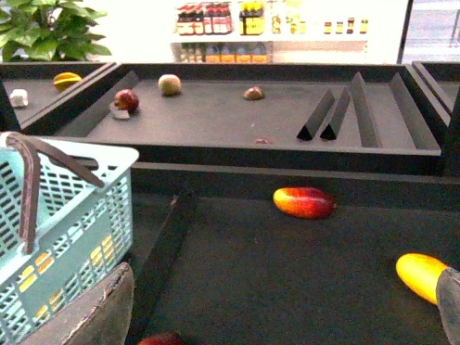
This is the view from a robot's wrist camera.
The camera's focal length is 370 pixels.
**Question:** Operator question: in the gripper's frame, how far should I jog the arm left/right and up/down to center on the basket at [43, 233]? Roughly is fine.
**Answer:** 25 centimetres to the left, then 18 centimetres down

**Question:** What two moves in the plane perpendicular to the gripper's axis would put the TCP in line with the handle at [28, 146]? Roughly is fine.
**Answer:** 26 centimetres to the left, then 8 centimetres down

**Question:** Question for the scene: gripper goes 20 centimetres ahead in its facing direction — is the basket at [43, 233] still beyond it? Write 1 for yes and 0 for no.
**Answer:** 1

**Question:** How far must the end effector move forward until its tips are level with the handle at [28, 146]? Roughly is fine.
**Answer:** 30 centimetres

